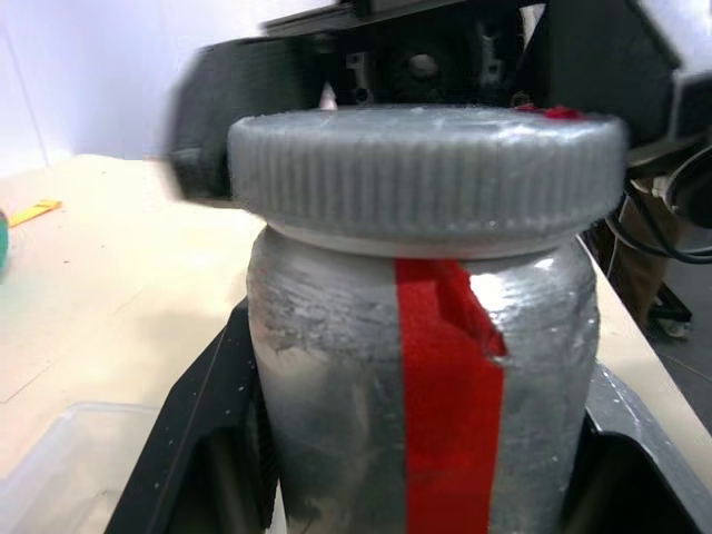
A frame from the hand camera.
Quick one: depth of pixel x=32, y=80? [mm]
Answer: I'd say 709 millimeters.
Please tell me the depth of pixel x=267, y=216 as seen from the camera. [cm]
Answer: 5.8 centimeters or so.
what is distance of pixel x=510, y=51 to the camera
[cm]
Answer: Maybe 10.7 centimeters.
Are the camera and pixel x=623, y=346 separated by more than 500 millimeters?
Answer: No
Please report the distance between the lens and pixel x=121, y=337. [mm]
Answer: Around 337 millimeters.
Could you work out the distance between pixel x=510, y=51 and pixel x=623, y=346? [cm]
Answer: ~30.1 centimeters
